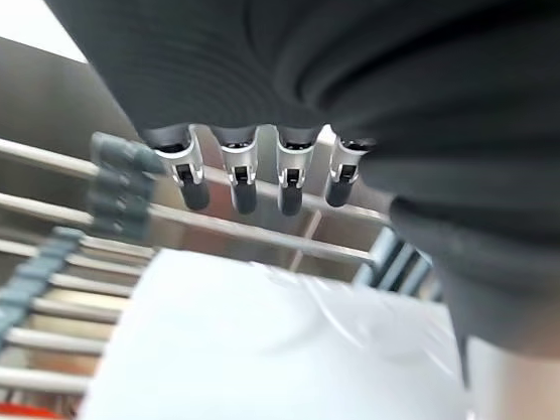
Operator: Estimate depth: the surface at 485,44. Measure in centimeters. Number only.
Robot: 4.5
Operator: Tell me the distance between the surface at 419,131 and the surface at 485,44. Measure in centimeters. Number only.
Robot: 1.8
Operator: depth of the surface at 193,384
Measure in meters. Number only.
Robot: 0.095
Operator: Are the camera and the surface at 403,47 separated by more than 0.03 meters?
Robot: yes
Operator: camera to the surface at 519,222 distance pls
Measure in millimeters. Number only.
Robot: 55
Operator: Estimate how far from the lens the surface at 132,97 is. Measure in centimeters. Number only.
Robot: 8.2
